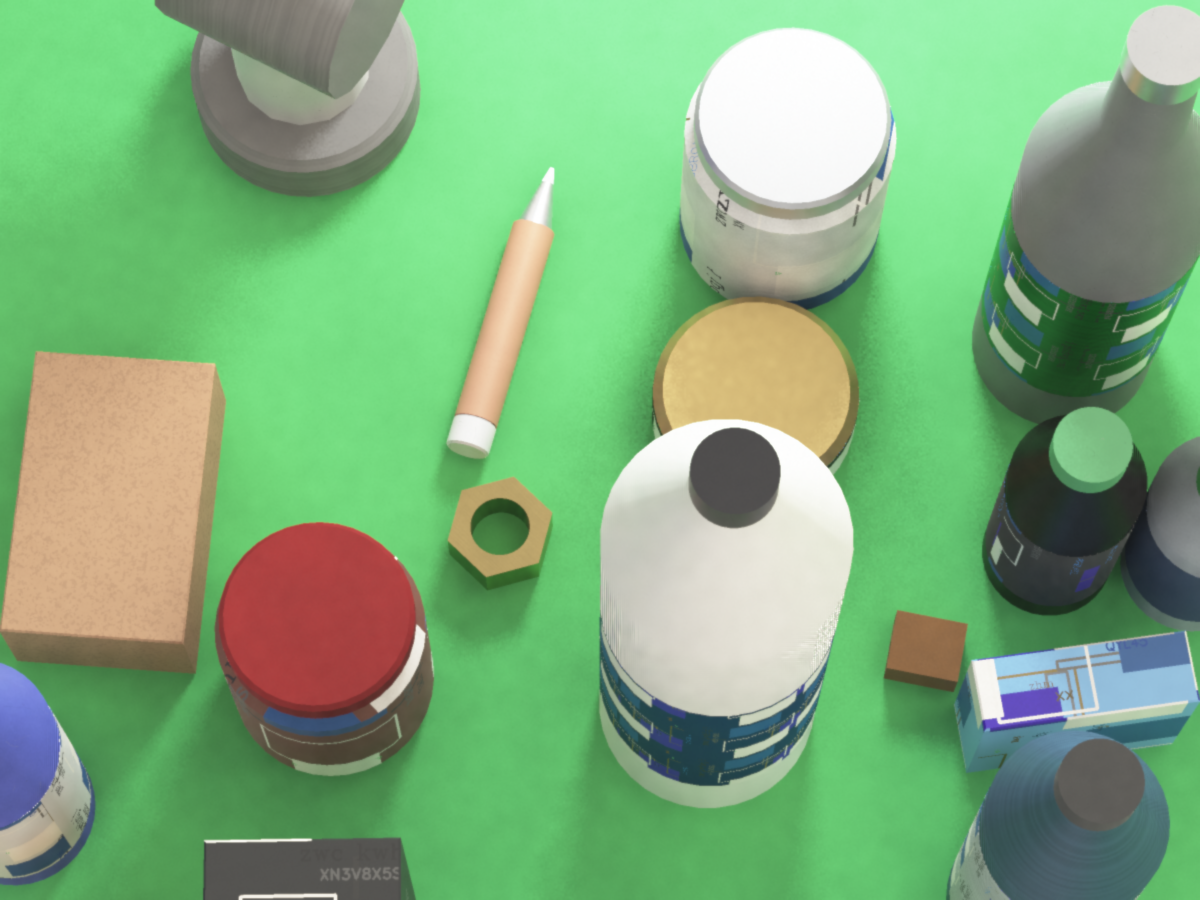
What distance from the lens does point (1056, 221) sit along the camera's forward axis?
4.348 ft

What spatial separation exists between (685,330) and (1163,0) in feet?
0.887

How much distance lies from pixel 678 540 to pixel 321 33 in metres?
0.306

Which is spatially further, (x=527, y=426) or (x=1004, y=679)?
(x=527, y=426)

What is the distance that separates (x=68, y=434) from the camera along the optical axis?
145.1 cm

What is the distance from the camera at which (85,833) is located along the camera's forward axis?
1441mm

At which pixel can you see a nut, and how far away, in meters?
[500,502], 1.478 meters

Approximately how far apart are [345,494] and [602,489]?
0.351 ft

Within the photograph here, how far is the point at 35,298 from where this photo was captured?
1.521 metres

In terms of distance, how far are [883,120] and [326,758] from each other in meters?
0.336

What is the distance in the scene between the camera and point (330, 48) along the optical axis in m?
1.400

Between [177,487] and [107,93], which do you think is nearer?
[177,487]

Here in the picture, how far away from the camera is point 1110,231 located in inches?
51.74

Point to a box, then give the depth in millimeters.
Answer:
(1077, 695), 1393 millimeters

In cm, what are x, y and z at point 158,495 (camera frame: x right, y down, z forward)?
(-17.8, 1.8, 144.4)

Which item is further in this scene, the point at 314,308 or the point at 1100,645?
the point at 314,308

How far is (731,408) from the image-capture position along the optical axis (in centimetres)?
146.9

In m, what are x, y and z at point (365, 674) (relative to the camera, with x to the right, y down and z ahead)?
(-0.089, 0.085, 1.365)

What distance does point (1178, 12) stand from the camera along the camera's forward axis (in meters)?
1.234
